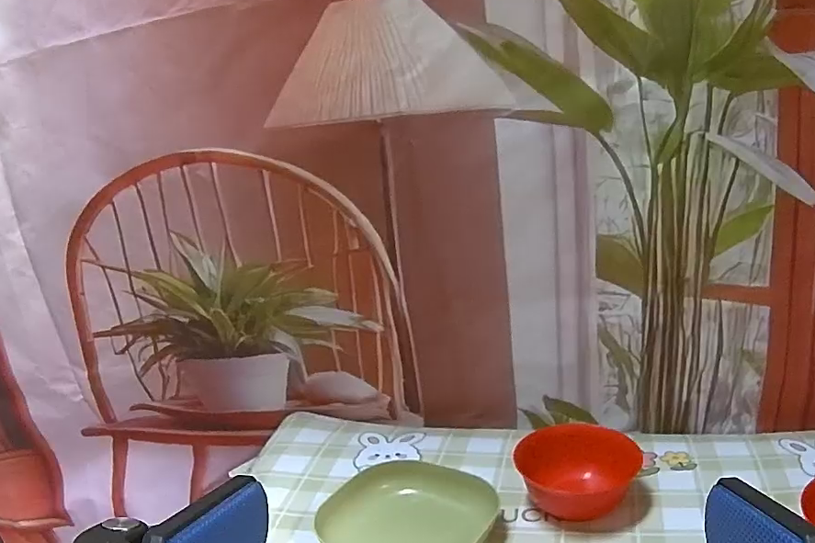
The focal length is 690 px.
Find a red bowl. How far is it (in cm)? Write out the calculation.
Position in the image: (580, 469)
Edges: (518, 471), (638, 471)
Span in the image = 638 - 518 = 120 px
Actual span ≈ 11.3 cm
Distance = focal length · actual span / span in the image = 690 · 11.3 / 120 = 65.0 cm
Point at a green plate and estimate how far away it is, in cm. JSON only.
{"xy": [401, 523], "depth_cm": 60.5}
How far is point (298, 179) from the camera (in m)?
0.685
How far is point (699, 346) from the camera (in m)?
0.749
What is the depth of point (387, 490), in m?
0.640
